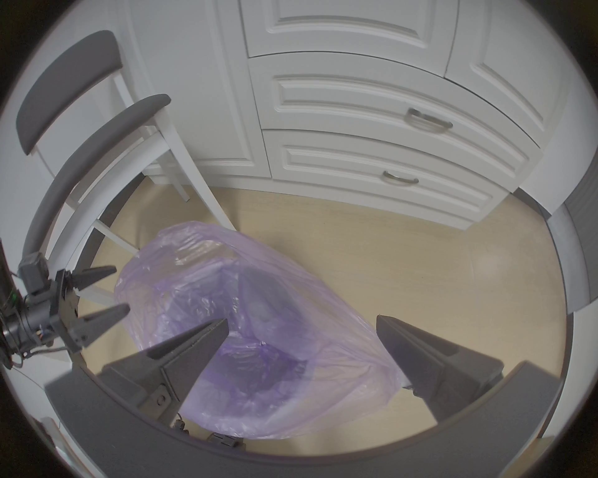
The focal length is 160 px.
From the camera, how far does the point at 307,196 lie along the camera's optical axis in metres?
0.587

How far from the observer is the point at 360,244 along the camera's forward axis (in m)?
0.489

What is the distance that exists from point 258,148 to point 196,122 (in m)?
0.219

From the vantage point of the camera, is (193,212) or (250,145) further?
(193,212)

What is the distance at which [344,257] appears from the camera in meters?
0.471

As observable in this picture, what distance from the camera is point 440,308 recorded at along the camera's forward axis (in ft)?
1.198

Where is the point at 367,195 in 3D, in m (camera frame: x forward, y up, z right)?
(0.507, 0.148, 0.230)

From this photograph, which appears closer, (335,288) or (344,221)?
(335,288)

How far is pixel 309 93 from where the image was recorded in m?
0.273

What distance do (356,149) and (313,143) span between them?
0.114 m

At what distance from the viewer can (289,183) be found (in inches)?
21.70

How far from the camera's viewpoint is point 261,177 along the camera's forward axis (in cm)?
55.4

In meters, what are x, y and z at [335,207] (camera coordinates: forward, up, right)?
(0.565, 0.116, 0.133)

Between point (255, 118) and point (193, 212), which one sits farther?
point (193, 212)

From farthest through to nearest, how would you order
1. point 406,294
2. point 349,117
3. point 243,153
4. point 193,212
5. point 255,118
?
point 193,212
point 243,153
point 406,294
point 255,118
point 349,117

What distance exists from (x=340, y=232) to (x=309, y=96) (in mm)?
389

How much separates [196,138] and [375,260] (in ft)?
2.318

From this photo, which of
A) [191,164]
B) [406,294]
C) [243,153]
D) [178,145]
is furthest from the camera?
[243,153]

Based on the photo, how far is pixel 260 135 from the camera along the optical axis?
394mm

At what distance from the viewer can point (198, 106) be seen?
0.324m

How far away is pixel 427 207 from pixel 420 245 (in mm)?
135

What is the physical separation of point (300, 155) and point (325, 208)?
207mm

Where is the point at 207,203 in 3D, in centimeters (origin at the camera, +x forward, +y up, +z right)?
(34.6, 8.4, -21.8)
